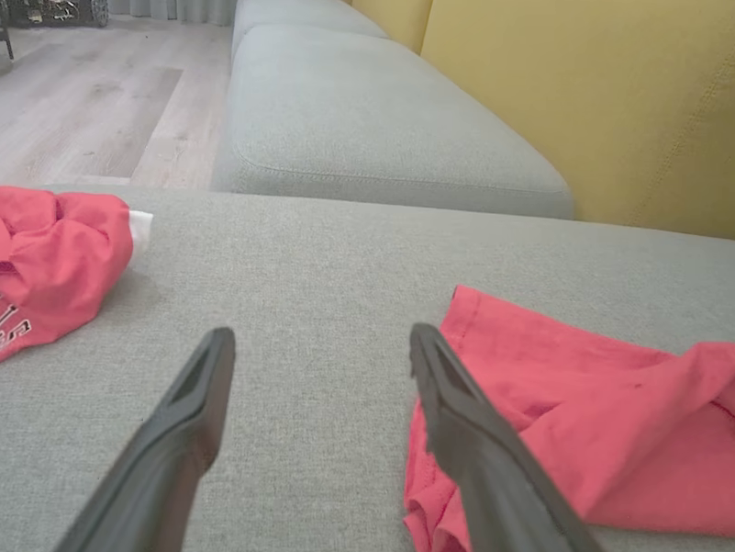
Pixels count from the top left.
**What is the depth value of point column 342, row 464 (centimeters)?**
Around 22.3 cm.

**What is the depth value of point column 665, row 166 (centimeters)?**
Somewhere near 68.5 cm.

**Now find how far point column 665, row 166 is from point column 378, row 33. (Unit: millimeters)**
About 1319 mm, straight-line.

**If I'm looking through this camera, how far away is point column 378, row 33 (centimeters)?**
Point column 378, row 33 sits about 170.6 cm away.

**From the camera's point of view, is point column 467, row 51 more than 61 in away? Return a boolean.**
false

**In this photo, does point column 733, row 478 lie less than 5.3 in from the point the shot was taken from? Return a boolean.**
false

